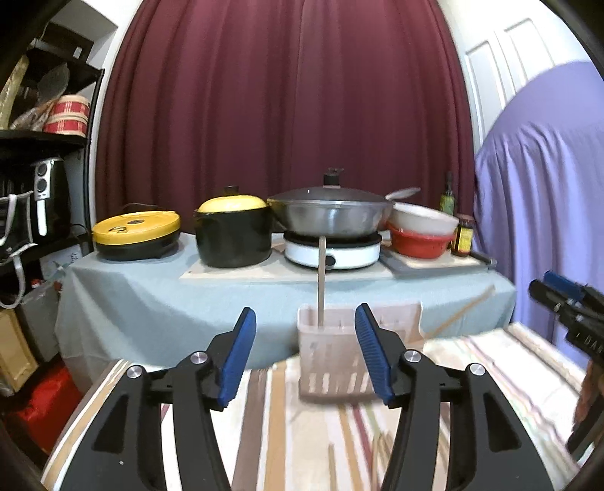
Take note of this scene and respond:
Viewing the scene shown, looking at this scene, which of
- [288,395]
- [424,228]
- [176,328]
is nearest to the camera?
[288,395]

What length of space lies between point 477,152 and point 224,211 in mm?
1073

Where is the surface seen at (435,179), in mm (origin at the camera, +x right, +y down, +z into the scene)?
(587, -334, 879)

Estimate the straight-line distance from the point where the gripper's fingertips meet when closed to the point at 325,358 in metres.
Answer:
0.182

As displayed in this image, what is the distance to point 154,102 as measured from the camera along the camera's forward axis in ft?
2.322

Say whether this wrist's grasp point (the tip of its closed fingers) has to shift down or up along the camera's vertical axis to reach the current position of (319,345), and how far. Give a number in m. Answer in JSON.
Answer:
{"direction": "down", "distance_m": 0.079}

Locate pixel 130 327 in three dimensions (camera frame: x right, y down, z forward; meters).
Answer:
(-0.442, 0.186, 0.442)

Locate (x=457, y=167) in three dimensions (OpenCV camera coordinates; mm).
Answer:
(623, -353, 748)

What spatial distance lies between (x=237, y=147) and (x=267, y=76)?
349mm

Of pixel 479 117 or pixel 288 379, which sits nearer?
pixel 288 379

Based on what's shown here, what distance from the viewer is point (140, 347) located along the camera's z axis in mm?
452

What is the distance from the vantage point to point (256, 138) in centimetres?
84.5

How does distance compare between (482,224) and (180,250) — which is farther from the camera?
(482,224)

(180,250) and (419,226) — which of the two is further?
(180,250)

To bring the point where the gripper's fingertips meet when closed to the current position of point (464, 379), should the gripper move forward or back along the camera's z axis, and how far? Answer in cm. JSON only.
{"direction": "back", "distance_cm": 7.1}

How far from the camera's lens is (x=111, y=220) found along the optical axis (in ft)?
1.807

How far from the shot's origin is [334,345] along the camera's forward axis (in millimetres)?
271

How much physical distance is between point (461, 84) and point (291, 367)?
1219 mm

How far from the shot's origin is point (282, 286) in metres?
0.500

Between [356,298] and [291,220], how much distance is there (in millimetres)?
223

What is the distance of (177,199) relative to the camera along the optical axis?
851mm

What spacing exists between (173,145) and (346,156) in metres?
0.726

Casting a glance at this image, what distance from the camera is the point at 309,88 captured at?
75.4 centimetres

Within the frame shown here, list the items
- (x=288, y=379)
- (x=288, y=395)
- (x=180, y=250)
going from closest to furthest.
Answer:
1. (x=288, y=395)
2. (x=288, y=379)
3. (x=180, y=250)

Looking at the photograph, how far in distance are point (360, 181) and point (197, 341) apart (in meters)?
0.830

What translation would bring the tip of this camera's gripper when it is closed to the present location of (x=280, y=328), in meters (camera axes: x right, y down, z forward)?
(-0.047, 0.109, 0.305)

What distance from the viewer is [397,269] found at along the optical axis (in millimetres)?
538
